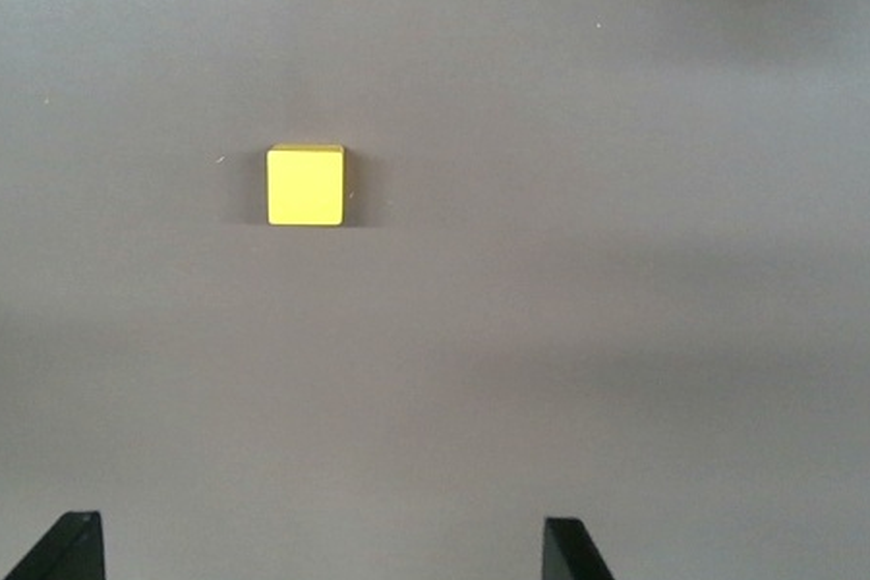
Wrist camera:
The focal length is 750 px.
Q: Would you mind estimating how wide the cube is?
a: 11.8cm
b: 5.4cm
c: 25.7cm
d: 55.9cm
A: b
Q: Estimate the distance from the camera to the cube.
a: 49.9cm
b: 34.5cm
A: a
